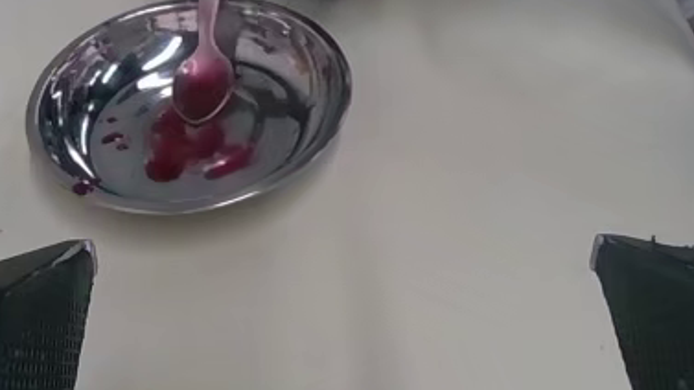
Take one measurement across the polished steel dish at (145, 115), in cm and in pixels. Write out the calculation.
Actual size ≈ 13.6 cm
Endpoints: (32, 144), (347, 66)
Size in the image = √((347 - 32)² + (144 - 66)²) = 325 px
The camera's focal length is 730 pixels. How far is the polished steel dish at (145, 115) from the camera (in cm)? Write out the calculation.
Depth = focal length · actual size / size in the image = 730 · 13.6 / 325 = 30.5 cm
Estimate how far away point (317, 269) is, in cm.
27.3
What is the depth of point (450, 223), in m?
0.283
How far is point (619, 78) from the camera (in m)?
0.331
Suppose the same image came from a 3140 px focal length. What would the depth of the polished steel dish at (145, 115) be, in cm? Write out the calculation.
Depth = focal length · actual size / size in the image = 3140 · 13.6 / 325 = 131.4 cm
